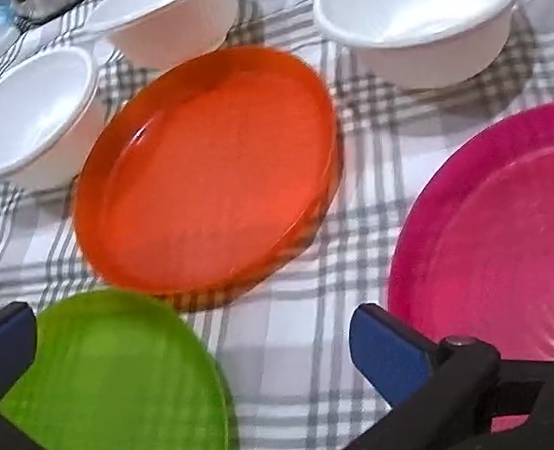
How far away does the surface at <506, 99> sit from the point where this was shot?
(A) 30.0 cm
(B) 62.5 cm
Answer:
(A) 30.0 cm
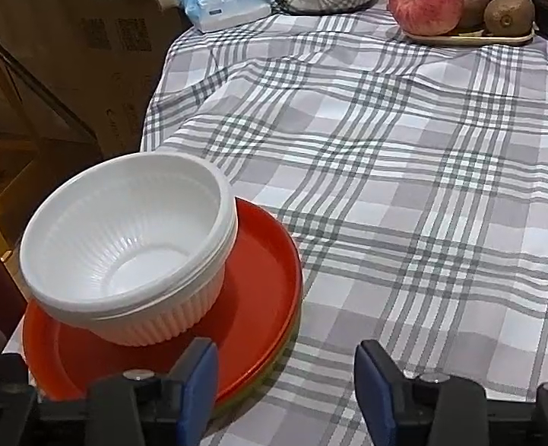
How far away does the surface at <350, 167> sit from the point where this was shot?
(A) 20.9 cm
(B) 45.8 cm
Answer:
(B) 45.8 cm
